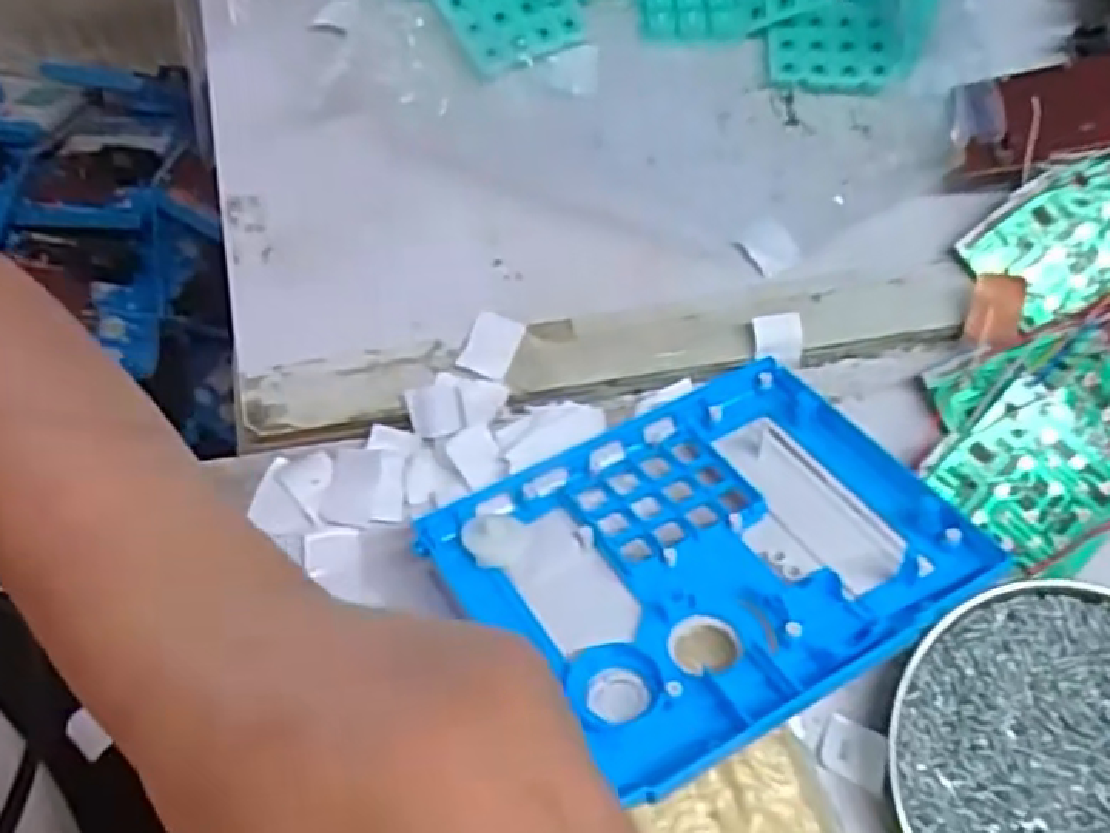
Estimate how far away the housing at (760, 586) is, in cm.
34.8
